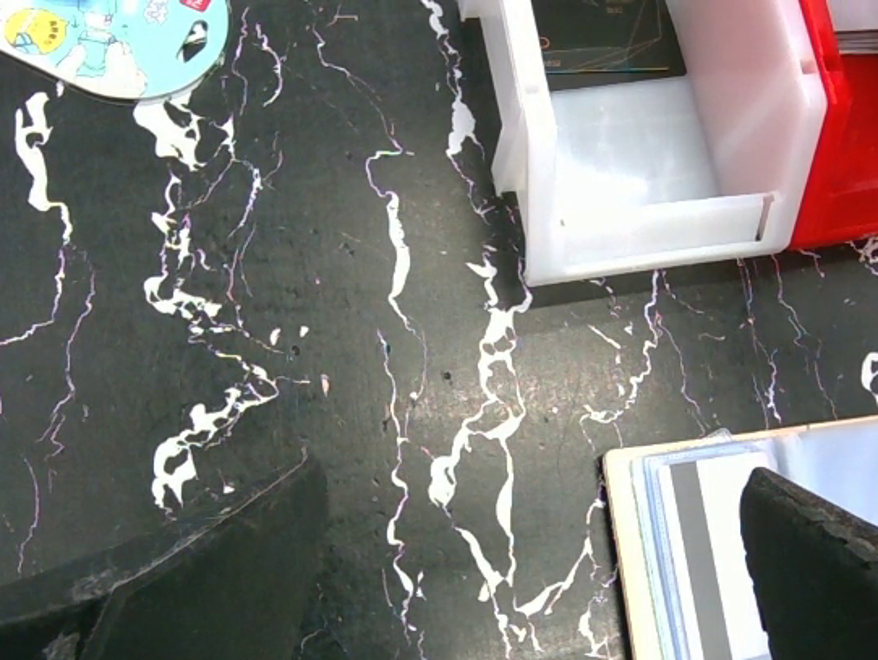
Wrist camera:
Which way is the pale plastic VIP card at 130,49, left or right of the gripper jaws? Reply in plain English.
Left, as far as I can tell.
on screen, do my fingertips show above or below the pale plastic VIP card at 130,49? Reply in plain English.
In the shot, the fingertips are below the pale plastic VIP card at 130,49.
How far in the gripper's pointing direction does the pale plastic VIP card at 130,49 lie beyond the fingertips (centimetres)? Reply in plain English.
I'd say 22.4 centimeters.
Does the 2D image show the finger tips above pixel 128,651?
Yes.
